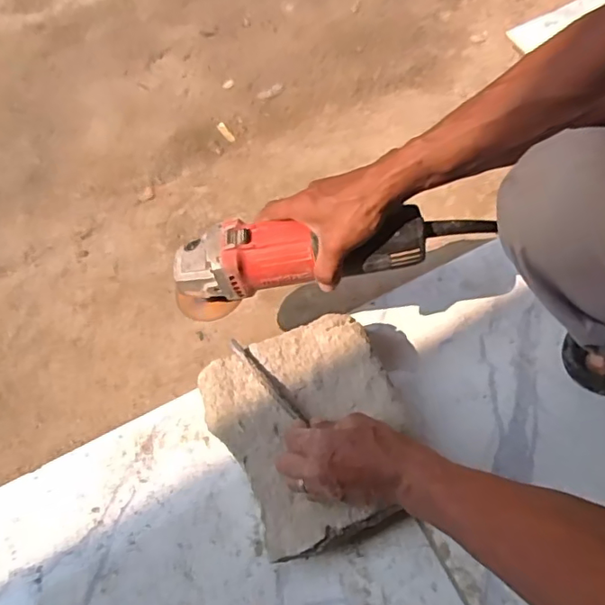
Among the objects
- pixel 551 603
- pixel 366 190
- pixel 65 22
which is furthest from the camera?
pixel 65 22

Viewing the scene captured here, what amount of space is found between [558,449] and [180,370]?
44.4 cm

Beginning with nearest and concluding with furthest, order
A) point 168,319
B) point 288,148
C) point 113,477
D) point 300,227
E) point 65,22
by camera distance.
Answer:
point 300,227, point 113,477, point 168,319, point 288,148, point 65,22

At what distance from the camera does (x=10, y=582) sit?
565mm

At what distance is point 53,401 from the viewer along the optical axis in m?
0.702

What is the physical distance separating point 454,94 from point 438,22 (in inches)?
9.89

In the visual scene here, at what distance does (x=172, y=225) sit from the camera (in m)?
0.944

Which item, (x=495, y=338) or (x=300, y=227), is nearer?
(x=300, y=227)

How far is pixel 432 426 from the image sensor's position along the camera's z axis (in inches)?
23.79

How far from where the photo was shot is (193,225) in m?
0.940

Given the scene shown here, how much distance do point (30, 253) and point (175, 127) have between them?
0.390 m

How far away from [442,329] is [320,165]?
0.455 meters

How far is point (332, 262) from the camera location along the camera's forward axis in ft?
1.575

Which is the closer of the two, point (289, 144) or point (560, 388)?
point (560, 388)

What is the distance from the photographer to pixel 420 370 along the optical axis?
634mm

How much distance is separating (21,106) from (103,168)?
0.293m

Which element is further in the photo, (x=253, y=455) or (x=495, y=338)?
(x=495, y=338)

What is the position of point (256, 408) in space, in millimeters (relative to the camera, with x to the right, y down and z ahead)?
(-46, 105, 544)

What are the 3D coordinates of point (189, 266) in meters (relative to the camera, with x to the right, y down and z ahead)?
(-0.110, -0.035, 0.533)

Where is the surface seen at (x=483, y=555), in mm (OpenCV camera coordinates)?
(115, 161, 348)

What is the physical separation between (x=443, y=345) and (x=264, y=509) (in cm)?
28.3

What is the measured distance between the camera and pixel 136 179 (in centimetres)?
110.1

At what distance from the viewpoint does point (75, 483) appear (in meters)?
0.606
